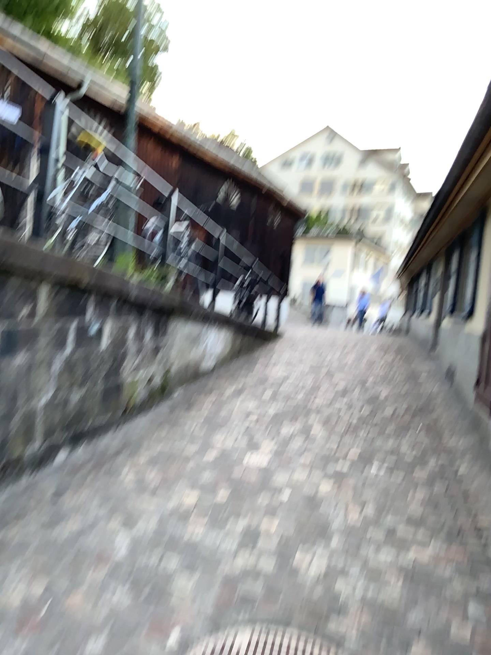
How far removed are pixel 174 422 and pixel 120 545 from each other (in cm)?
189

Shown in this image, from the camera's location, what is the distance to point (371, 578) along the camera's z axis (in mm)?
2477

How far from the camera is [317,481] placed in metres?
3.52

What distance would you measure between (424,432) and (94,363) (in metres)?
2.85

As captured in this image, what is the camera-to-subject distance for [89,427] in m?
3.94

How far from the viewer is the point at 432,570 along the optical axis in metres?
2.61

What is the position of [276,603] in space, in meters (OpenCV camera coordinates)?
(0.13, 1.16, 2.22)

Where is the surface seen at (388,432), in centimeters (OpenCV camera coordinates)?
(123, 95, 464)

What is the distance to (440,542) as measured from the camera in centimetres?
289

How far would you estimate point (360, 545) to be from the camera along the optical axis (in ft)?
9.06

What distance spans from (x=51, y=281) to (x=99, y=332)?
28.8 inches

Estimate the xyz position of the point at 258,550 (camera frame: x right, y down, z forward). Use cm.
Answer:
(7, 110, 262)

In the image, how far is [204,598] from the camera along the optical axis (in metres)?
2.21

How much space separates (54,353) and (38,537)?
1186 millimetres

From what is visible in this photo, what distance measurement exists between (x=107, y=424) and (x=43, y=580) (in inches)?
77.7

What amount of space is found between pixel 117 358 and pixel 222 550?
2053 mm

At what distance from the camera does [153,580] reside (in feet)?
7.56

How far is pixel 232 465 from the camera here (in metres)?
3.64
